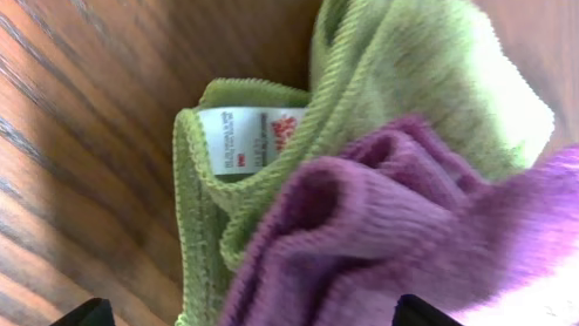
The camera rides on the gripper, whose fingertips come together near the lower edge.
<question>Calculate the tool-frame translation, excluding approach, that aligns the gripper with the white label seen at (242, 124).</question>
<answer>The alignment correction needed for the white label seen at (242, 124) in gripper coordinates is 0.1 cm left and 3.6 cm up.</answer>
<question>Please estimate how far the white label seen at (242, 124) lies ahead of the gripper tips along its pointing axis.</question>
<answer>In the pointing direction, the distance still to close between the jaws and the white label seen at (242, 124) is 4.3 cm.</answer>
